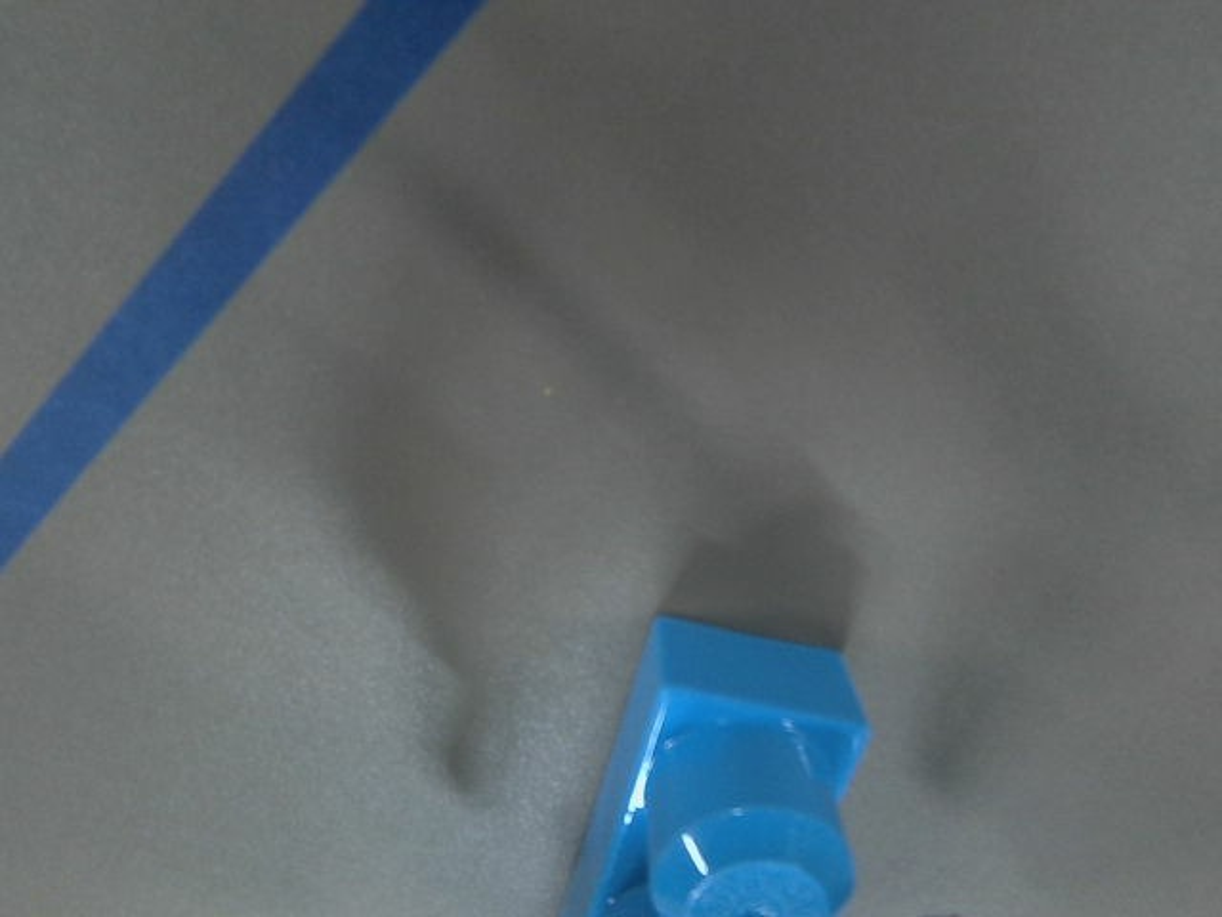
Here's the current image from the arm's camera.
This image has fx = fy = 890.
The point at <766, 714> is 2 cm above the tabletop.
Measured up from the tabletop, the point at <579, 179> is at 0 cm.
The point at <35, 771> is 0 cm above the tabletop.
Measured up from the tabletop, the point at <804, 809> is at 3 cm.
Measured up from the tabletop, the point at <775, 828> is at 4 cm.
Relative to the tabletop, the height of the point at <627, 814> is 2 cm.
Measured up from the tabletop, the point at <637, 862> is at 2 cm.
